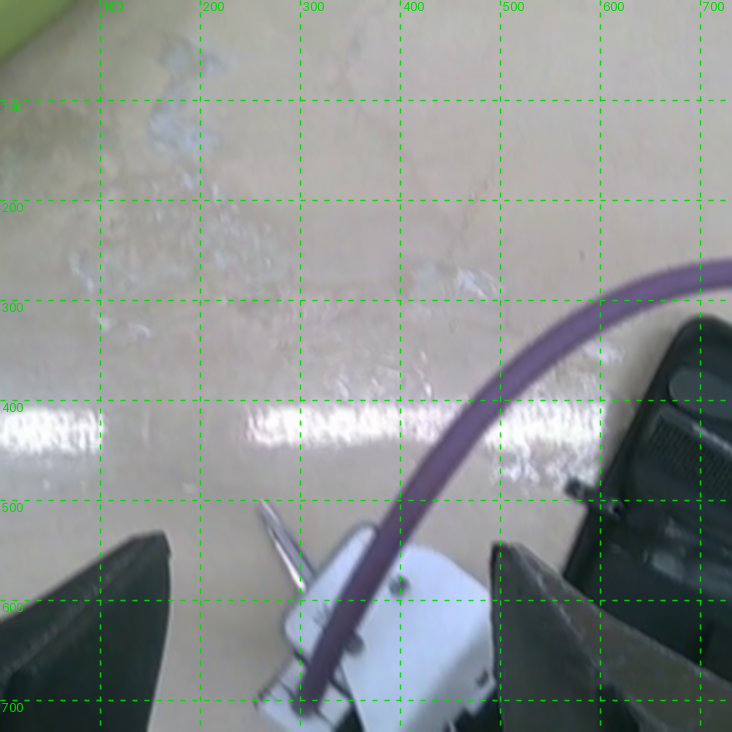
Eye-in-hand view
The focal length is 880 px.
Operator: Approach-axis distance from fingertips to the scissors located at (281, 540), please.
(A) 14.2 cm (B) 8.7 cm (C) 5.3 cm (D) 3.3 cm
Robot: A
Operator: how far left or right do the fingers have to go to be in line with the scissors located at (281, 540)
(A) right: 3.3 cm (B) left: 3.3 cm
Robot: B
